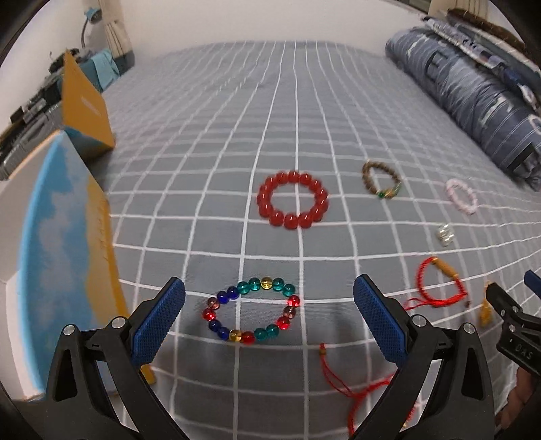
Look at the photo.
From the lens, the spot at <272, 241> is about 18.2 cm away.
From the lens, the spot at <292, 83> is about 47.2 cm away.
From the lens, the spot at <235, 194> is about 21.4 cm away.
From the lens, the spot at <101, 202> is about 18.6 cm away.
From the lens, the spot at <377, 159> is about 25.6 cm away.
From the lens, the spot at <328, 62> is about 60.8 cm away.
